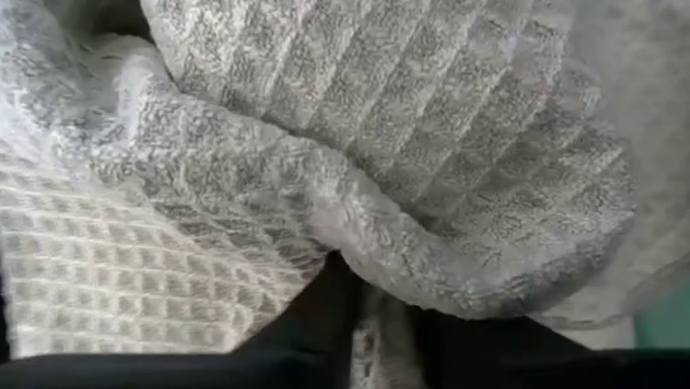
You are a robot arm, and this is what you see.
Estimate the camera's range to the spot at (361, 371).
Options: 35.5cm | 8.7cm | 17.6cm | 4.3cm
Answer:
8.7cm
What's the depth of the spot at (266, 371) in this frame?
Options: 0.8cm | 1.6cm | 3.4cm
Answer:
3.4cm
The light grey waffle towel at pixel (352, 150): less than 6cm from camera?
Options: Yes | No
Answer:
No
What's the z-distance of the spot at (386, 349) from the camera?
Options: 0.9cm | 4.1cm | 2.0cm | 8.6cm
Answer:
8.6cm
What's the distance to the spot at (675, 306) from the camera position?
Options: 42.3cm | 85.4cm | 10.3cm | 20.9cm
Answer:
20.9cm
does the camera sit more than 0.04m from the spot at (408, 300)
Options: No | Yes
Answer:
Yes
